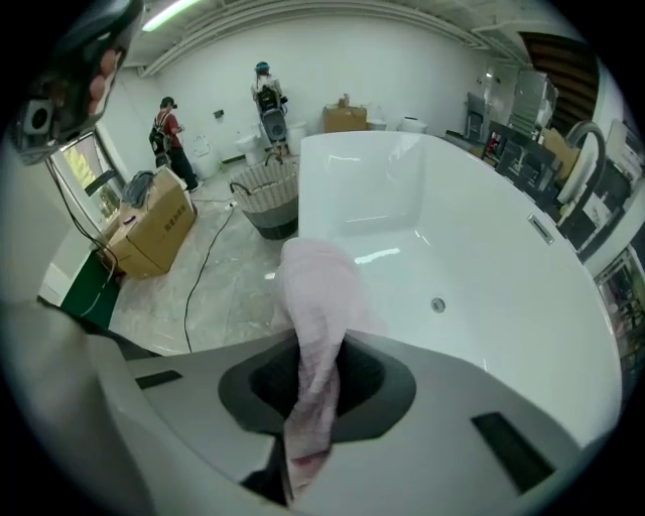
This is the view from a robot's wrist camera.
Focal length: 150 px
Question: Depth to the basket, please. Roughly is fine. Say it as you would aloud.
Answer: Seventy-one centimetres

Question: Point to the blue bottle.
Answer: Not found

